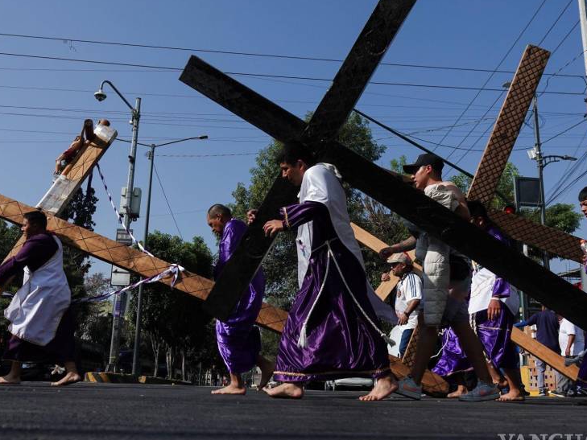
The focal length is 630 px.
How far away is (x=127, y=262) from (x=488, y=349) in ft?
14.1

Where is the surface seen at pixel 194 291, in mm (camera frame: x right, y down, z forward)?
(-1205, 874, 7777)

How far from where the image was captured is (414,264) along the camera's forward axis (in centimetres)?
810

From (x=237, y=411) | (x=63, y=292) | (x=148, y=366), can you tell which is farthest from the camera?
(x=148, y=366)

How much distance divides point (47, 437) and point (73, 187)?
6.87 meters

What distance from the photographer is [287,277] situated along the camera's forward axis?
2588 cm

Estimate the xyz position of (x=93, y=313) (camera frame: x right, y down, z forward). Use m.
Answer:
(-16.05, 7.52, 51.65)

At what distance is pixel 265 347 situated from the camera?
2228 inches

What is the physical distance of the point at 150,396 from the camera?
4.09 metres

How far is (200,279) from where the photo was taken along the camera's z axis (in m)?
7.81

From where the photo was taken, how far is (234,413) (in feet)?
8.71

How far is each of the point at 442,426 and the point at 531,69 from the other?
13.2 ft

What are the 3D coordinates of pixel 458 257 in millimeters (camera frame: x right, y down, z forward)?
(1379, 316, 5236)

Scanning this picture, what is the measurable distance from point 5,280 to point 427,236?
437cm

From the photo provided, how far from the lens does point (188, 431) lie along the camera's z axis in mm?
1818

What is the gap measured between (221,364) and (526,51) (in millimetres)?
32311

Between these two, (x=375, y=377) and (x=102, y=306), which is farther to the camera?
(x=102, y=306)

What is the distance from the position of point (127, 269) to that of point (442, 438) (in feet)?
20.9

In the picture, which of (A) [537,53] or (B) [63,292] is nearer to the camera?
(A) [537,53]

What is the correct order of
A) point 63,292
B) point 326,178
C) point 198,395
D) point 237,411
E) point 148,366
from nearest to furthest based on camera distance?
point 237,411 < point 326,178 < point 198,395 < point 63,292 < point 148,366

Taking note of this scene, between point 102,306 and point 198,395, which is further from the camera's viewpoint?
point 102,306

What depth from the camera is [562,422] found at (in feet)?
8.71

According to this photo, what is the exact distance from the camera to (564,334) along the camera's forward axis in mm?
9793
